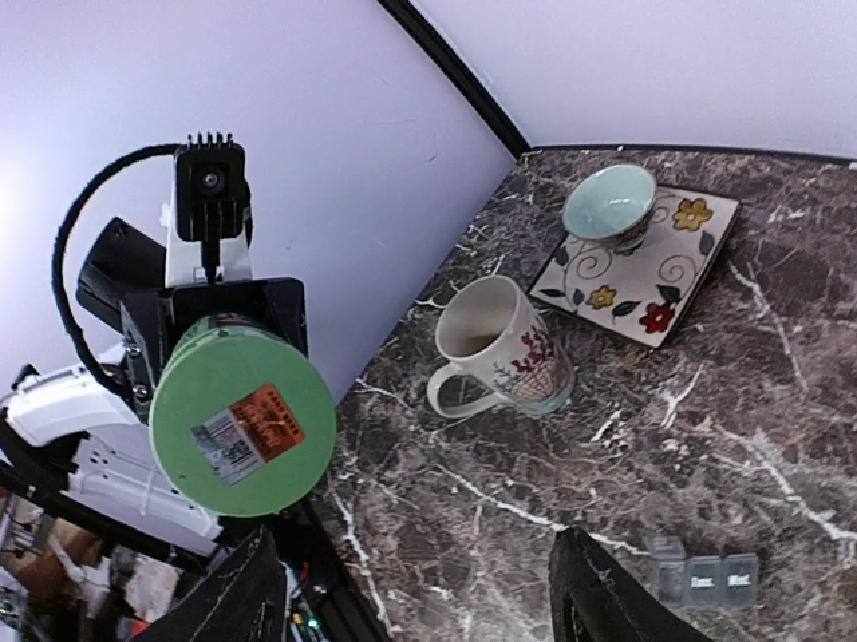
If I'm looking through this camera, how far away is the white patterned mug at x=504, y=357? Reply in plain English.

38.9 centimeters from the camera.

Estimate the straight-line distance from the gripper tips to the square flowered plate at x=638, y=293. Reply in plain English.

Looks like 44.0 centimeters.

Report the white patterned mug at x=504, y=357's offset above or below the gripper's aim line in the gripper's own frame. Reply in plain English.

Move 10.8 centimeters down.

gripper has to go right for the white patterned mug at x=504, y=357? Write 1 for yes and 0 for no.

1

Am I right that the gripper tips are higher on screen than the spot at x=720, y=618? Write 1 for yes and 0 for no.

1.

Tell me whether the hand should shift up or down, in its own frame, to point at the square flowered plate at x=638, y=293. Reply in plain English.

Shift down.

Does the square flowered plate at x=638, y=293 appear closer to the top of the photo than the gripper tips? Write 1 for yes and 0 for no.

1.

